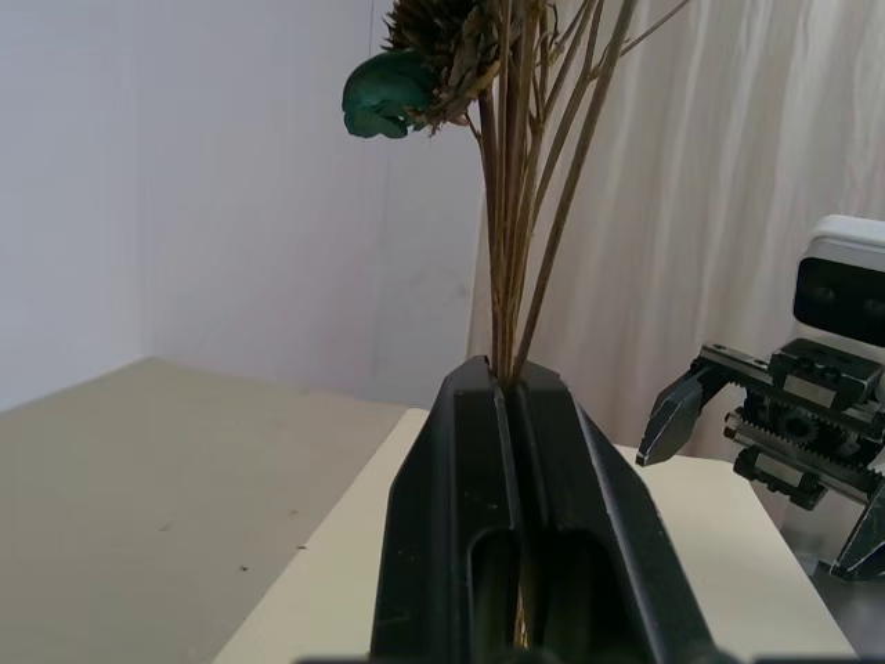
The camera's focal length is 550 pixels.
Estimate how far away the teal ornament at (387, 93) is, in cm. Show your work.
Real size ~ 1.5 cm
Endpoints: (387, 51), (387, 137)
Apparent size = 137 - 51 = 86 px
Distance = focal length * real size / apparent size = 550 * 1.5 / 86 = 9.6 cm
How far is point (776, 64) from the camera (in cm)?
105.3
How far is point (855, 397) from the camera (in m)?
0.20
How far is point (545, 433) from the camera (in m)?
0.07
